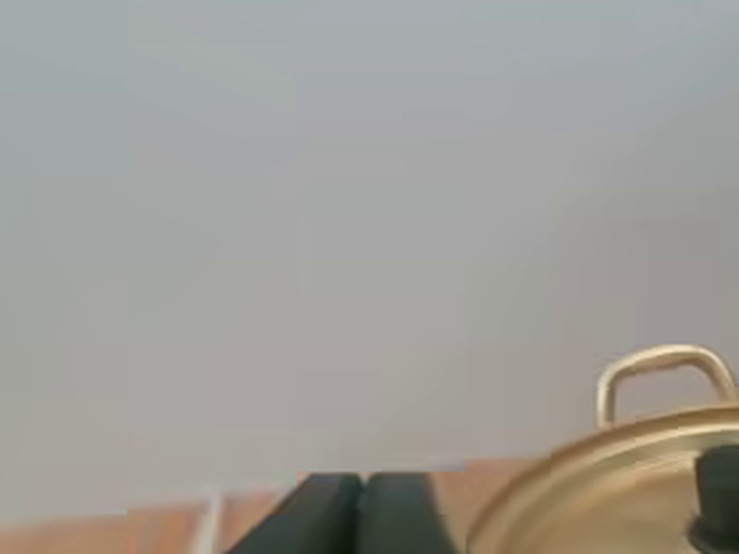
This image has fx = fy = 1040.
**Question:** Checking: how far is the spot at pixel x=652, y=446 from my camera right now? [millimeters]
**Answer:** 353 millimeters

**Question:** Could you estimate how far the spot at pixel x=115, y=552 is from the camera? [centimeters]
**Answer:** 50.4 centimeters

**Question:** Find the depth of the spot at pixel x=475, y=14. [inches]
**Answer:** 17.4 inches

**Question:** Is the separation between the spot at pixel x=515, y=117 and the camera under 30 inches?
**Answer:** Yep

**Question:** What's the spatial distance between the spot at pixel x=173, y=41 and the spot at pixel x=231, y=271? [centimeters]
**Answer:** 10.7 centimeters

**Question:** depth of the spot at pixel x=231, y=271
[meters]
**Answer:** 0.492 meters

